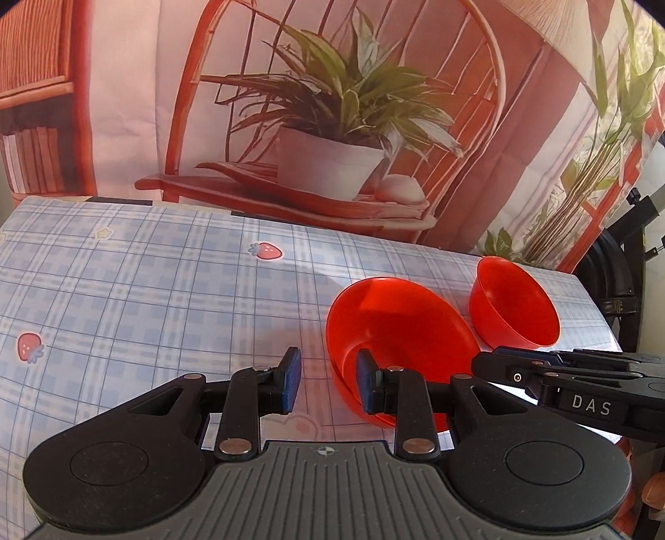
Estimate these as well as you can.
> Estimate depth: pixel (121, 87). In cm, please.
25.0
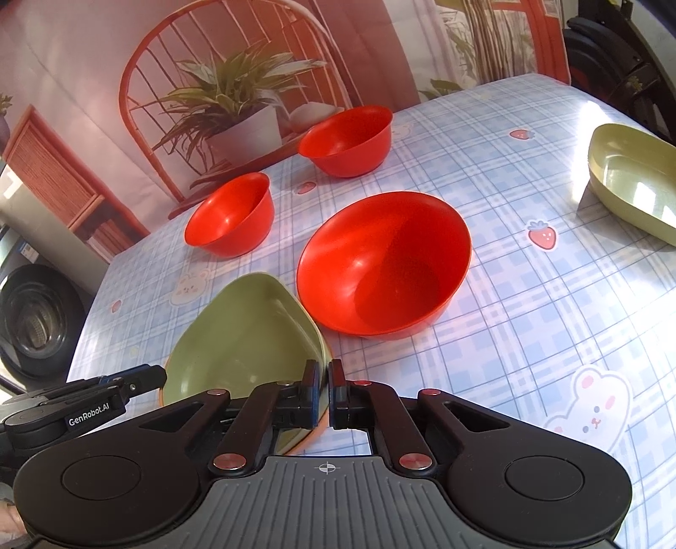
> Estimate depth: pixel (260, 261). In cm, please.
33.3
